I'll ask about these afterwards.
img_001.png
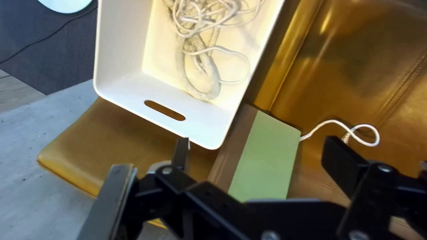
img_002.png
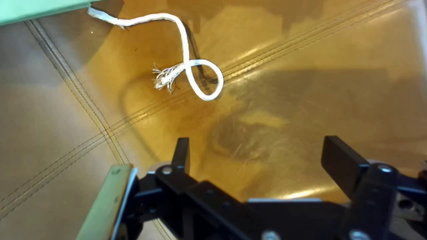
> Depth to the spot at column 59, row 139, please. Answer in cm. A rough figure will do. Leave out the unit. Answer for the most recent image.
27
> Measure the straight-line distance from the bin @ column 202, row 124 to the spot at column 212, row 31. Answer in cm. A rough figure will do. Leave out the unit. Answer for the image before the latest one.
20
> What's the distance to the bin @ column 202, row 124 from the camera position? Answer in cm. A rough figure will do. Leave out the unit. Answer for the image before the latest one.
53
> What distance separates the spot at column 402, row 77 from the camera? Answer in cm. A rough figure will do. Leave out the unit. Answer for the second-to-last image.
47
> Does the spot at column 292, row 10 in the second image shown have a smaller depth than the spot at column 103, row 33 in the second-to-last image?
Yes.
